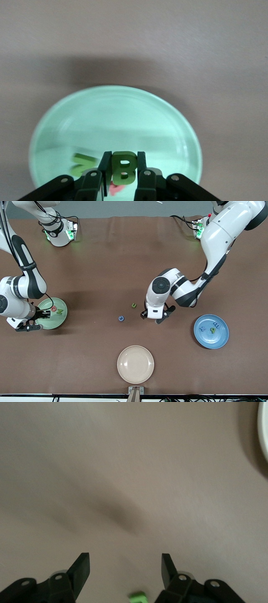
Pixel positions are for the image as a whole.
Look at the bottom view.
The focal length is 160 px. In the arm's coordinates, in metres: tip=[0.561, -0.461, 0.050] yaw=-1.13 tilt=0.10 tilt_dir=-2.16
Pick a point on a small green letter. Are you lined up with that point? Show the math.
Small green letter: pixel (138, 596)
Where the gripper would land: (125, 543)
Gap right in the image ≈ 0.015 m
Gap up in the image ≈ -0.081 m
Image right, in the arm's axes = (cos(yaw), sin(yaw)) = (cos(-1.13), sin(-1.13)) = (0.427, -0.904)
Image up, in the arm's axes = (-sin(yaw), cos(yaw)) = (0.904, 0.427)
Move = gap right × image right + gap up × image up = 0.015 × (0.427, -0.904) + (-0.081) × (0.904, 0.427) = (-0.067, -0.048) m
Goal = tip + move = (0.561, -0.461) + (-0.067, -0.048) = (0.494, -0.509) m
Length of the move = √((-0.067)² + (-0.048)²) = 0.082 m
Lined up (within 0.02 m)? 0.082 ≥ 0.02, so no
